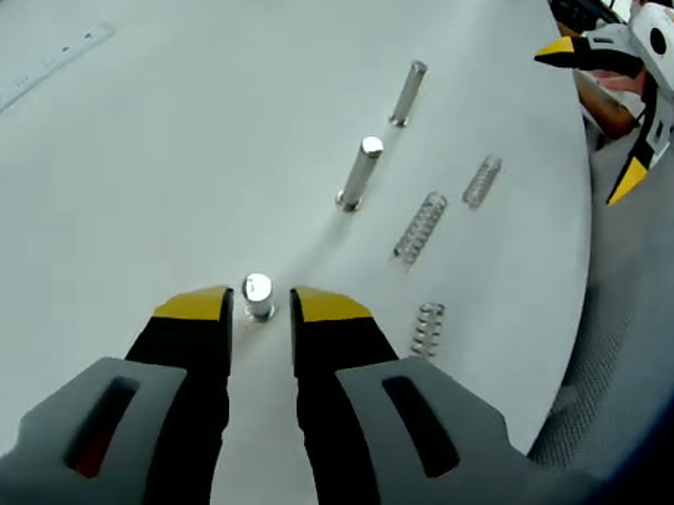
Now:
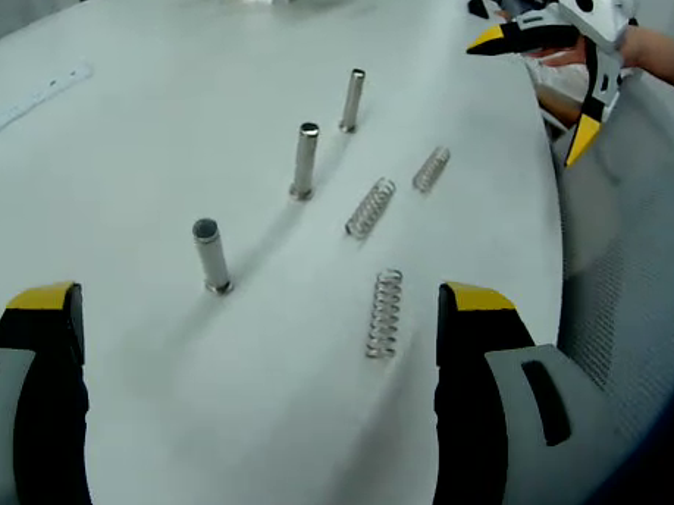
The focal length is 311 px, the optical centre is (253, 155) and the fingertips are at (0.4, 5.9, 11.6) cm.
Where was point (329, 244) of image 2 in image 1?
[377, 266]
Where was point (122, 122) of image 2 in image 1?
[146, 98]
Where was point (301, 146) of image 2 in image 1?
[359, 163]
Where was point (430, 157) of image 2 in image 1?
[482, 168]
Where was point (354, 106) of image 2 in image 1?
[409, 102]
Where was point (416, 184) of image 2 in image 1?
[466, 198]
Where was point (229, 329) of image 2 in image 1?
[273, 358]
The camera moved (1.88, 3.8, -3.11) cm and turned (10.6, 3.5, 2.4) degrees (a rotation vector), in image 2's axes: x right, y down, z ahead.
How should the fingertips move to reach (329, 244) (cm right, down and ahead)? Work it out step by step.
Same point in image 1: (377, 266)
Lens distortion: too large to triangulate
Depth by eye ≈ 19.0 cm
Right of the camera ≈ 4.9 cm
Down from the camera ≈ 5.7 cm
Offset = (right, down, depth) - fingertips = (4.9, 5.7, 19.0) - (0.4, 5.9, 11.6) = (4.5, -0.2, 7.4) cm
Between the fingers? no
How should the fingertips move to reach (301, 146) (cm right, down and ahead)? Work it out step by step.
Same point in image 1: (359, 163)
Lens distortion: small
Without the rotation = (359, 163) rotated by (-10.6, -3.5, -2.4) degrees = (342, 217)
Parallax in y = 217 - 146 = 71 px
Pixels from centre = 217 - 155 = 62 px
Depth = (focal length · move down - pixels from centre · move ahead) / parallax = (311 · 3.8 - 62 · (-3.11)) / 71 = (1181.8 - (-192.82)) / 71 = 1374.62 / 71 = 19.4 cm
Right of the camera = (x - centre x) · depth / focal length = (301 - 253) · 19.4 / 311 = 3.0 cm
Down from the camera = (y - centre y) · depth / focal length = (146 - 155) · 19.4 / 311 = -0.6 cm
Offset = (right, down, depth) - fingertips = (3.0, -0.6, 19.4) - (0.4, 5.9, 11.6) = (2.6, -6.5, 7.8) cm
Between the fingers? no
